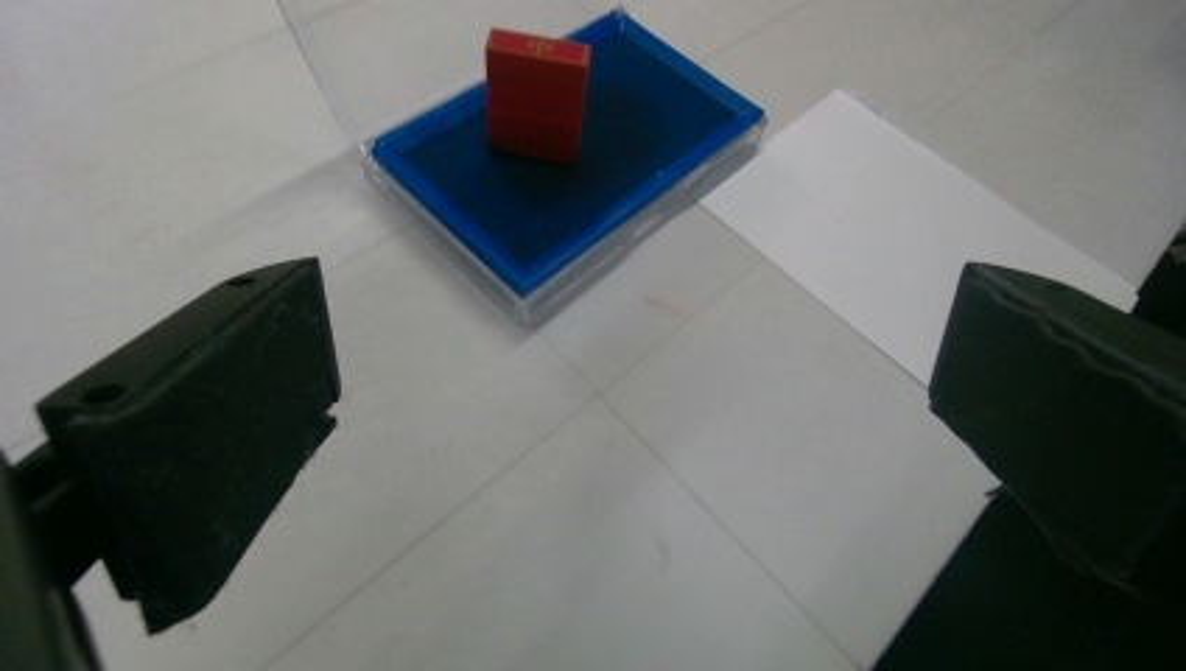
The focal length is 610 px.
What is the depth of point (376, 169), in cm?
21.6
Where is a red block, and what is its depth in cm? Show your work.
Position in the image: (535, 93)
Edges: (488, 89), (584, 105)
Apparent span = √((584 - 488)² + (105 - 89)²) = 97 px
Physical span ≈ 3.2 cm
Depth = focal length × physical span / apparent span = 610 × 3.2 / 97 = 20.1 cm
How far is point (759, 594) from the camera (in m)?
0.17
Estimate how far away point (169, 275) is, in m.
0.20
